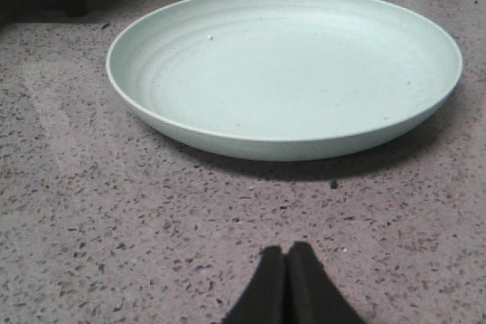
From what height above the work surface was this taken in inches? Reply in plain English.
It's 5.2 inches up.
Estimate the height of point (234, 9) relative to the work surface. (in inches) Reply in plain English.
Its height is 0.7 inches.
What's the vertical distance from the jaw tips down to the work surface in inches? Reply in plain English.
The tips are 1.4 inches up.
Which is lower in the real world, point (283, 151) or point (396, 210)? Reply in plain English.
It's point (396, 210).
